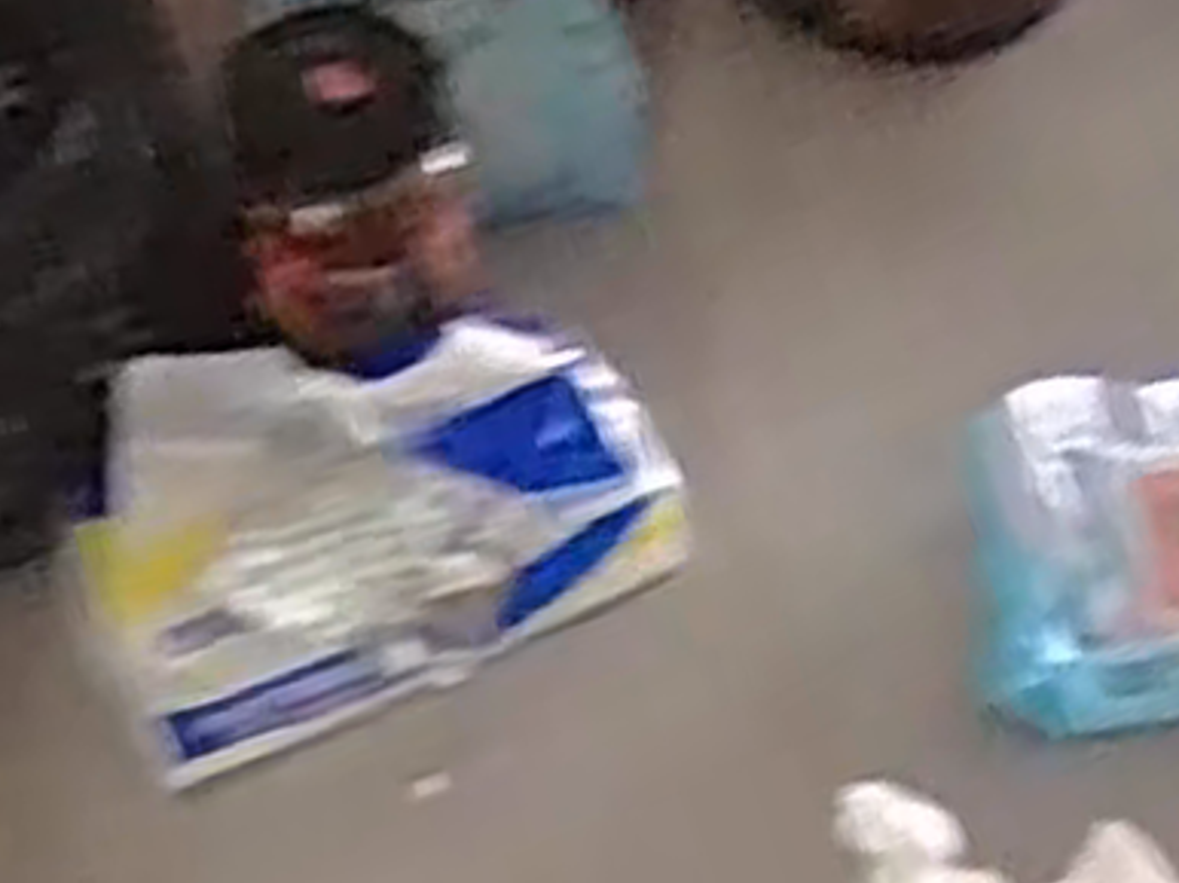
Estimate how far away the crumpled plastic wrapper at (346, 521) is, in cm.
67.8
